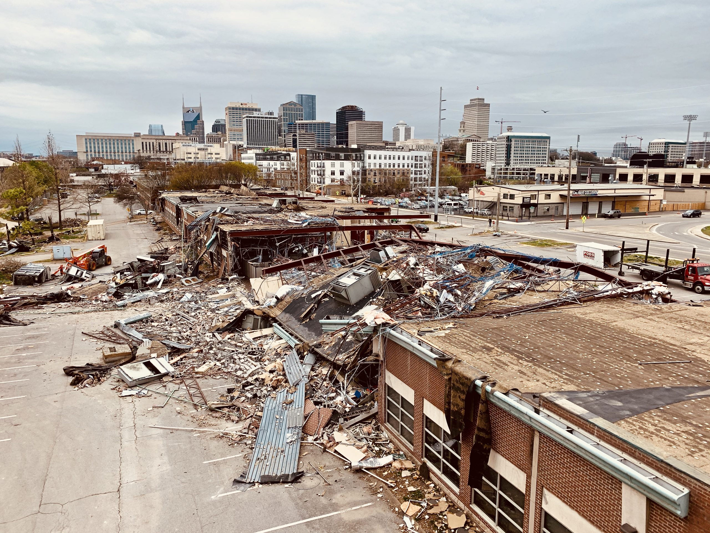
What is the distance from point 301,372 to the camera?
18359 millimetres

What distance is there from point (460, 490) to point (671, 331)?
292 inches

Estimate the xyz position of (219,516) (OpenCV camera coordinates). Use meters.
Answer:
(-3.29, 6.07, 11.86)

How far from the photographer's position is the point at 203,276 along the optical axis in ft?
125

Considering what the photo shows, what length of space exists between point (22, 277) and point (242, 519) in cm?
3211

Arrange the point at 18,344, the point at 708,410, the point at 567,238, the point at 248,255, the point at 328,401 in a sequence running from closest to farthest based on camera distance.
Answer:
the point at 708,410, the point at 328,401, the point at 18,344, the point at 248,255, the point at 567,238

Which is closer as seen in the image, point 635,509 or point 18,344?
point 635,509

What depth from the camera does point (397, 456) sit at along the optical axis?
13828mm

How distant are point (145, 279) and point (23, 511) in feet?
81.3

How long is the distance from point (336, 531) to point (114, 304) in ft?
79.4

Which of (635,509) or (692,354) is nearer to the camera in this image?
(635,509)

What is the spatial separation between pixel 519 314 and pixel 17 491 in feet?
50.1

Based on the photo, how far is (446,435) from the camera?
12.1 metres

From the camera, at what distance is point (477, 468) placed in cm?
1085

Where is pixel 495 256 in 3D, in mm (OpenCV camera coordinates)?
(6945, -513, 24062)

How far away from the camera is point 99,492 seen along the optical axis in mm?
12789

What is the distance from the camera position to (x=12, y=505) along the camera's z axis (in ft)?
40.4

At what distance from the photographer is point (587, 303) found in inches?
664

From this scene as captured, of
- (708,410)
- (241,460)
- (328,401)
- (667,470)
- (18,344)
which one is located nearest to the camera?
(667,470)

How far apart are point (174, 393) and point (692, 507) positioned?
16288mm

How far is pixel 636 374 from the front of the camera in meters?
10.7

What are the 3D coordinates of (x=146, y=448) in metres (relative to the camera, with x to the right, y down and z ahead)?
(-6.31, 5.50, 14.78)

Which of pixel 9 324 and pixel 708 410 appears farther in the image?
pixel 9 324
